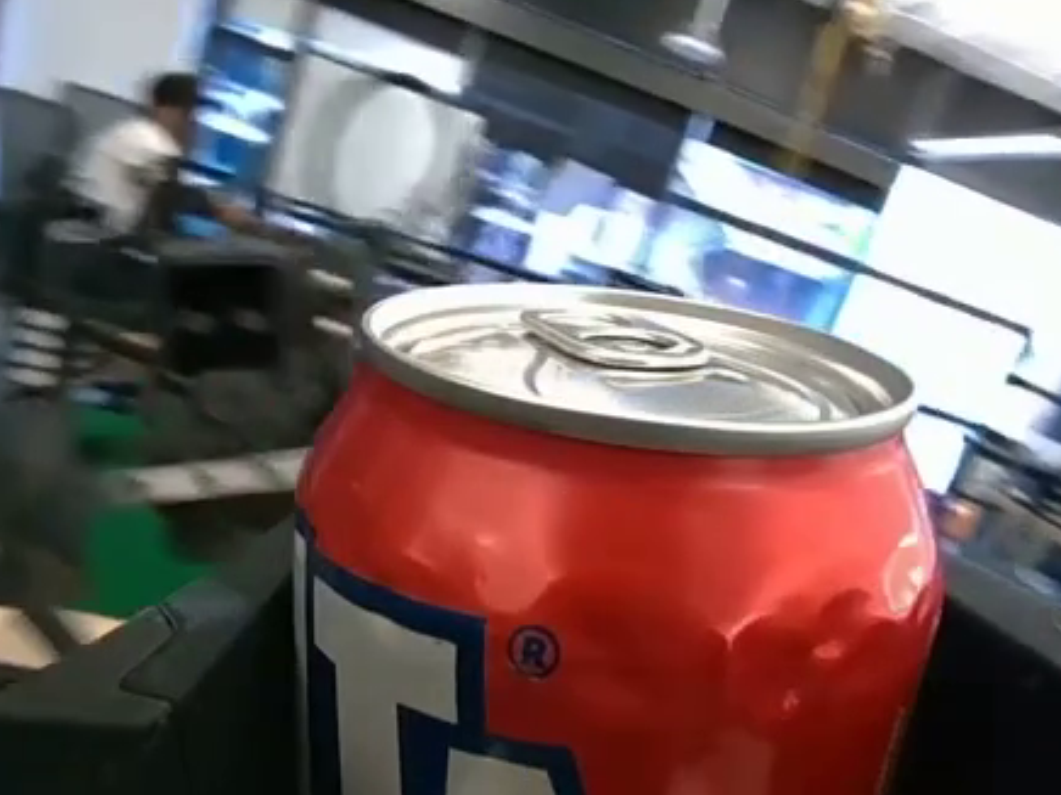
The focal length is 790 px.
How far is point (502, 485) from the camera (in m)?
0.062
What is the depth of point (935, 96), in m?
3.898
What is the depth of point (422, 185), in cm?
360.5
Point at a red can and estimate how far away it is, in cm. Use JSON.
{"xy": [602, 594], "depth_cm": 5.8}
